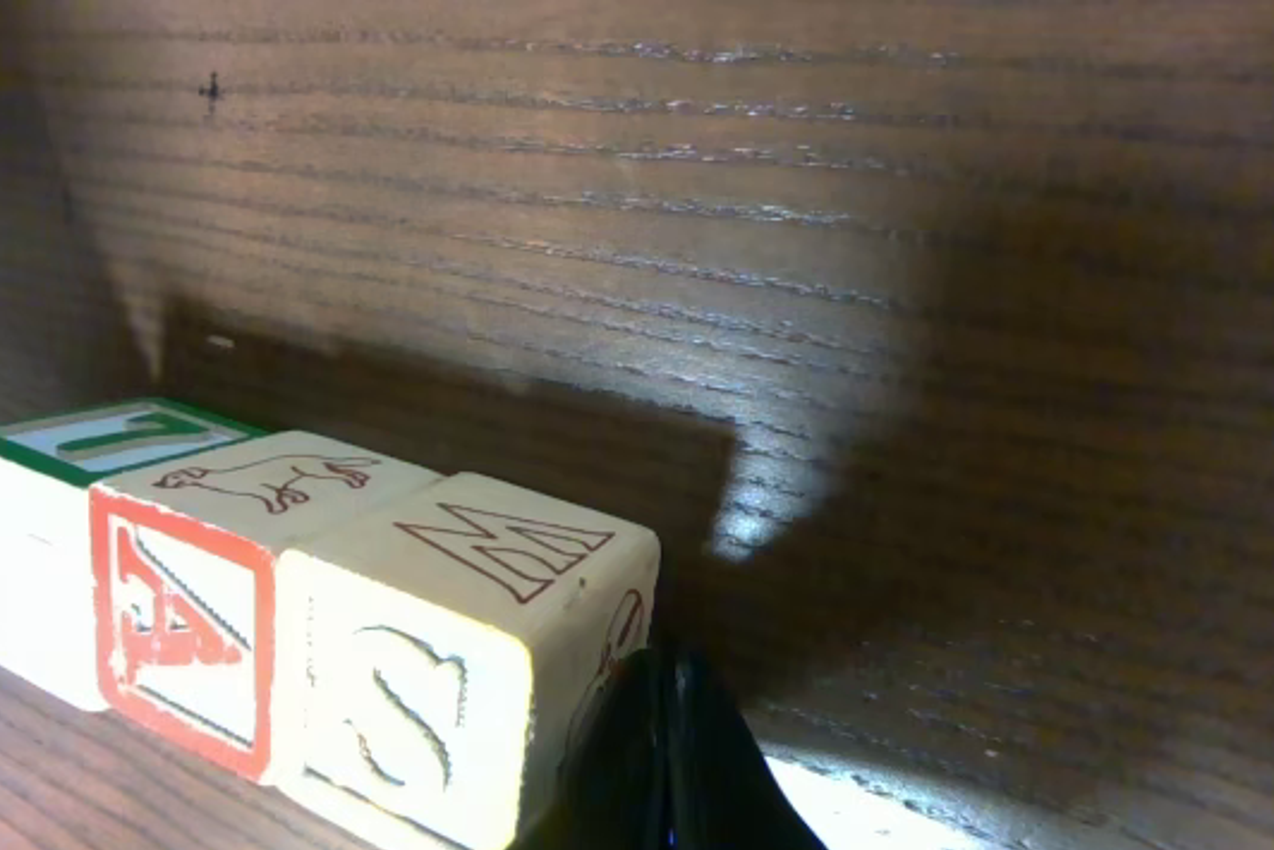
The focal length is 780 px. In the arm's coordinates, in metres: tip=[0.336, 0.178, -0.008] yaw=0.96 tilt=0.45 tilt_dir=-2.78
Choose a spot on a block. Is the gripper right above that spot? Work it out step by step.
Block: pixel (22, 468)
Where the gripper would land: (662, 697)
Gap right in the picture ≈ -0.074 m
Gap up in the picture ≈ 0.029 m
Picture right, in the arm's axes = (cos(yaw), sin(yaw)) = (cos(0.96), sin(0.96)) = (0.574, 0.819)
Picture up, in the arm's axes = (-sin(yaw), cos(yaw)) = (-0.819, 0.574)
Move = gap right · picture right + gap up · picture up = -0.074 · (0.574, 0.819) + 0.029 · (-0.819, 0.574) = (-0.066, -0.044) m
Target = tip + move = (0.336, 0.178) + (-0.066, -0.044) = (0.270, 0.134) m
Distance to move = √((-0.066)² + (-0.044)²) = 0.079 m
Lined up (within 0.02 m)? 0.079 ≥ 0.02, so no
